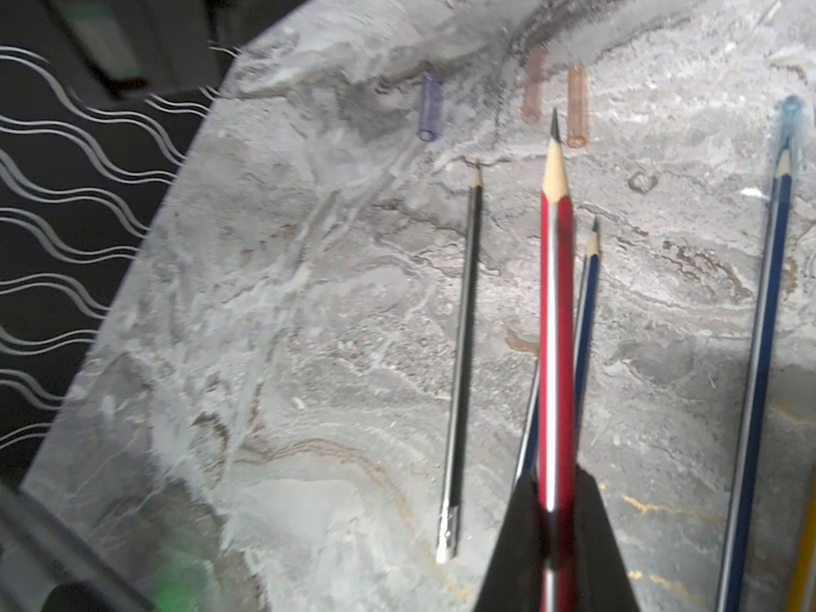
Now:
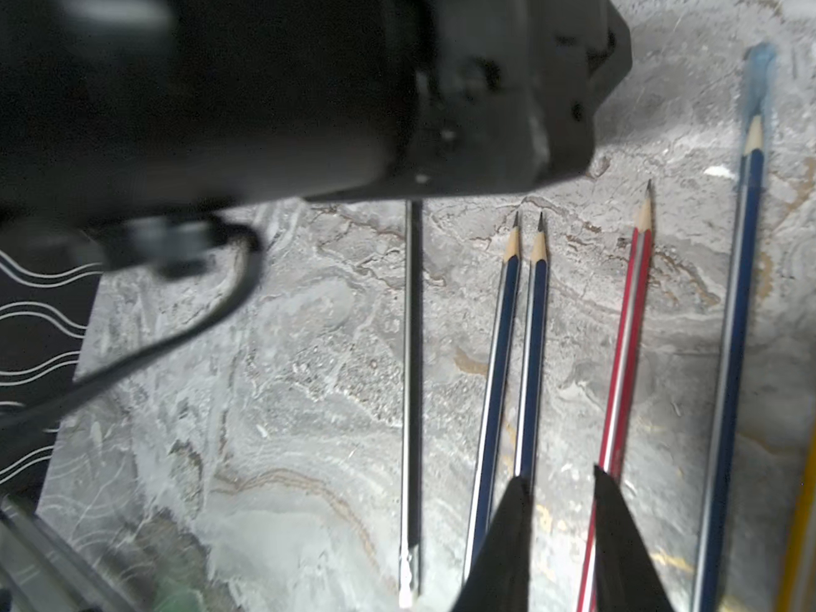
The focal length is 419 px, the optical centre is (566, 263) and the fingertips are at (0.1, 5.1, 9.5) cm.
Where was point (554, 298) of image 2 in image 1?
[603, 289]
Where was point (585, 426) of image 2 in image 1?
[628, 398]
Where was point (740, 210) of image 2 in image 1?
[772, 222]
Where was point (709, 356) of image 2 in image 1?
[742, 339]
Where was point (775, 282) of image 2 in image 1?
[799, 280]
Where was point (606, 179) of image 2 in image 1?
[654, 193]
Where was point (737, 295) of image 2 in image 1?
[769, 290]
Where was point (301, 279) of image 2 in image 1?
[355, 266]
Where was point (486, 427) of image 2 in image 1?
[536, 396]
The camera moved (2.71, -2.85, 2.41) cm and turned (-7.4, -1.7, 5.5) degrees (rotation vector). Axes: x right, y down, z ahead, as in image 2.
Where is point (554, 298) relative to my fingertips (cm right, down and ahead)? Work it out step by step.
Match in image 1: (603, 289)
Lens distortion: small
Without the rotation = (603, 289) rotated by (7.4, 1.7, -5.5) degrees = (615, 231)
Shift in y = 231 - 298 = -67 px
Pixels from centre = 231 - 263 = -32 px
Depth = (focal length * move down - pixels from centre * move ahead) / shift = (419 * (-2.85) - (-32) * 2.41) / (-67) = (-1194.15 - (-77.12)) / (-67) = -1117.03 / (-67) = 16.7 cm
Right of the camera = (x - centre x) * depth / focal length = (554 - 566) * 16.7 / 419 = -0.5 cm
Down from the camera = (y - centre y) * depth / focal length = (298 - 263) * 16.7 / 419 = 1.4 cm
From the fingertips = (right, down, depth) - fingertips = (-0.5, 1.4, 16.7) - (0.1, 5.1, 9.5) = (-0.6, -3.7, 7.2) cm
Between the fingers? no
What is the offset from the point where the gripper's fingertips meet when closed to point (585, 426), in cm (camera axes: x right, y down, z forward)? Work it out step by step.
Match in image 1: (628, 398)
Lens distortion: small
Without the rotation = (628, 398) rotated by (7.4, 1.7, -5.5) degrees = (648, 334)
Shift in y = 334 - 426 = -92 px
Pixels from centre = 334 - 263 = 71 px
Depth = (focal length * move down - pixels from centre * move ahead) / shift = (419 * (-2.85) - 71 * 2.41) / (-92) = (-1194.15 - 171.11) / (-92) = -1365.26 / (-92) = 14.8 cm
Right of the camera ~ 0.7 cm
Down from the camera ~ 5.4 cm
From the fingertips = (right, down, depth) - fingertips = (0.7, 5.4, 14.8) - (0.1, 5.1, 9.5) = (0.6, 0.3, 5.3) cm
Between the fingers? no
